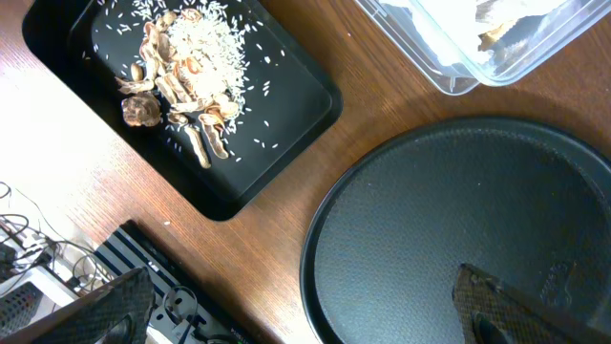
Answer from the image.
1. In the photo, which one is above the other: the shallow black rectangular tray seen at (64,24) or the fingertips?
The shallow black rectangular tray seen at (64,24)
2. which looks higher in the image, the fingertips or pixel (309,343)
The fingertips
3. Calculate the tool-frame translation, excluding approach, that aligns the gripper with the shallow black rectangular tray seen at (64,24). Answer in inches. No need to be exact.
Left 10 inches, up 3 inches
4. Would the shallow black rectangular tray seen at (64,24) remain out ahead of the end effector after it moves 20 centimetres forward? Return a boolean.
True
